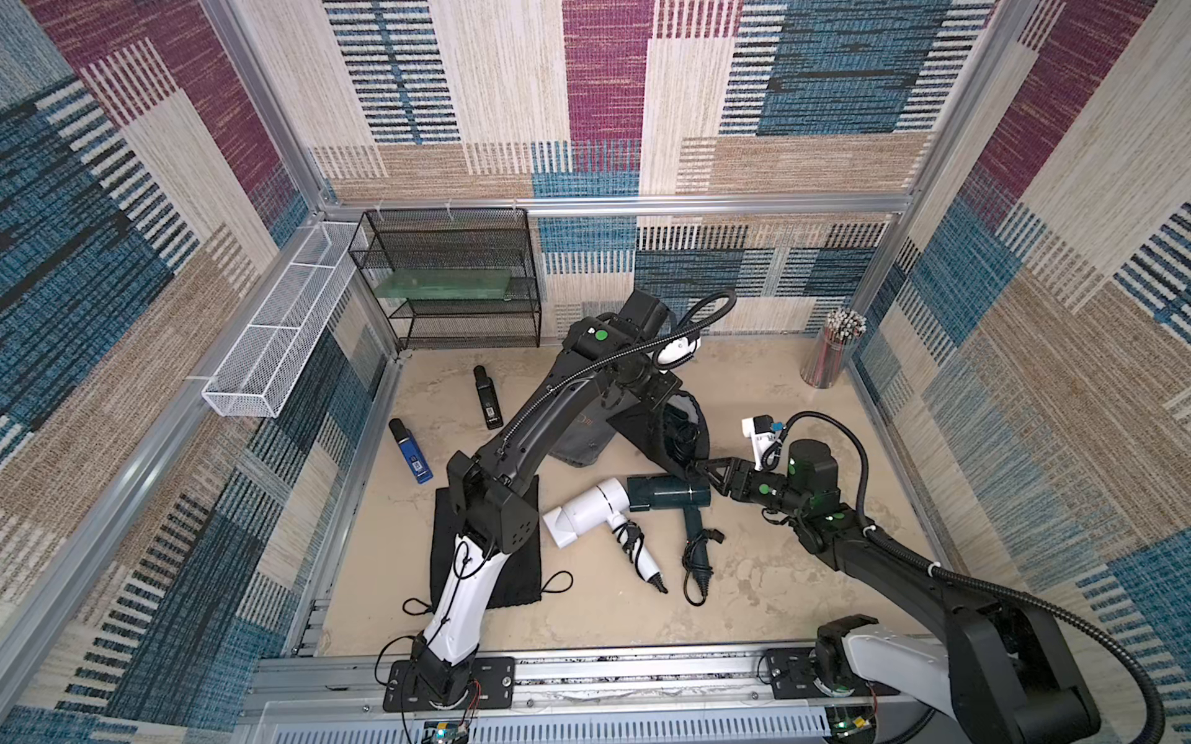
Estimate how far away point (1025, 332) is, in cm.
73.1
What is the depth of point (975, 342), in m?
0.835
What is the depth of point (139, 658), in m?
0.578
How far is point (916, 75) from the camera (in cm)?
80.0
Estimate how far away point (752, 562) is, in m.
0.872
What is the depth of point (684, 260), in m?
1.098
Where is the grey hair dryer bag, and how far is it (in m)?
(580, 442), 1.028 m
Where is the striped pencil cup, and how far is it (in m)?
(823, 367), 1.080 m
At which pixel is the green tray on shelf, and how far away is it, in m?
(450, 284), 1.085 m
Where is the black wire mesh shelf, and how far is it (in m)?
(441, 278), 1.089 m
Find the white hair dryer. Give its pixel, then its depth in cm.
(585, 507), 89.1 cm
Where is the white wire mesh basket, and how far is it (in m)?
(257, 372), 0.720 m
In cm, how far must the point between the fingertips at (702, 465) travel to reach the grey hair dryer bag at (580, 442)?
29.2
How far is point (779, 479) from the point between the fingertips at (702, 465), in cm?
14.3
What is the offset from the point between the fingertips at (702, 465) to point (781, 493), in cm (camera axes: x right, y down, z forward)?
9.7, 2.4, -11.6
